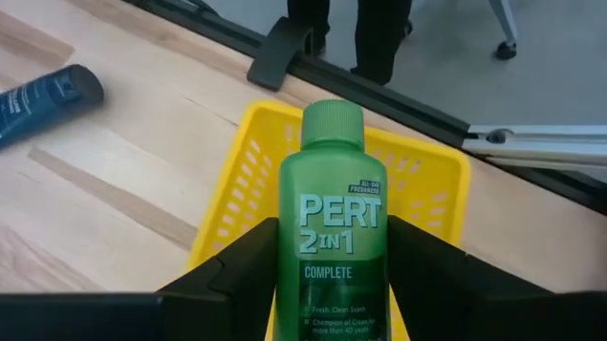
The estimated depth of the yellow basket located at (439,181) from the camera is 167 millimeters.
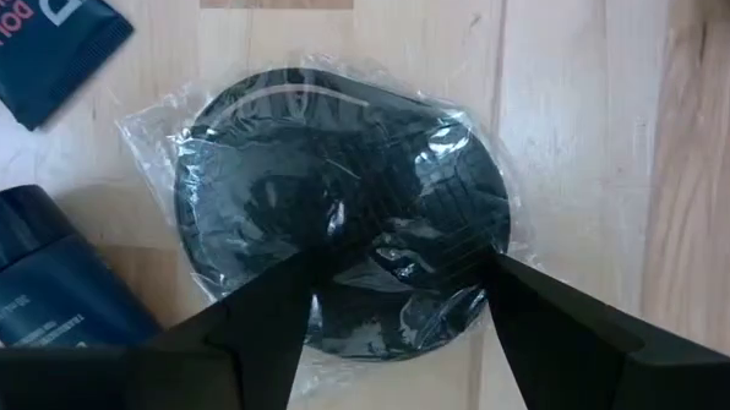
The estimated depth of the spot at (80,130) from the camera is 123 millimeters.
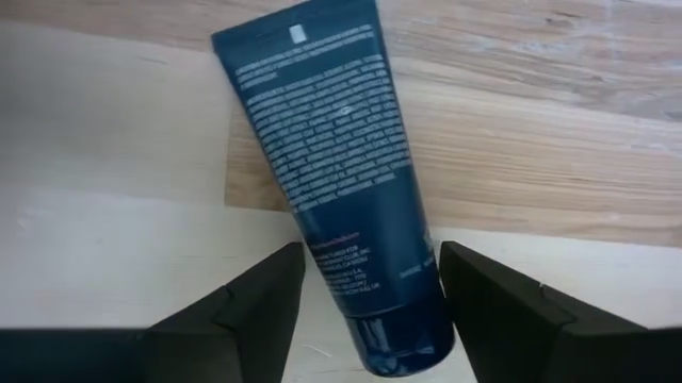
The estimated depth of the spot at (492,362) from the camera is 77 millimeters.
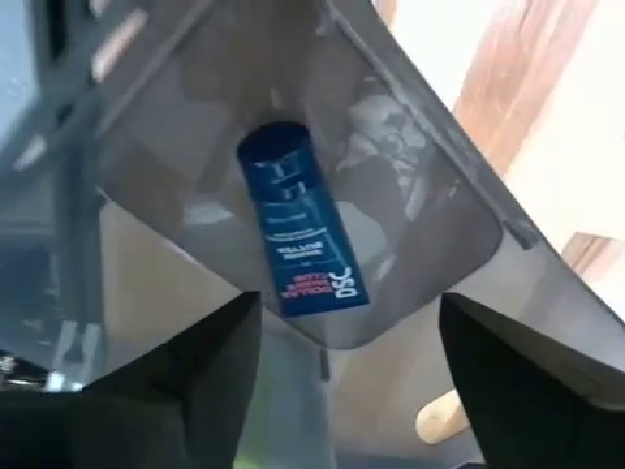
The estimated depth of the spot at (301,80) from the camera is 170 millimeters.
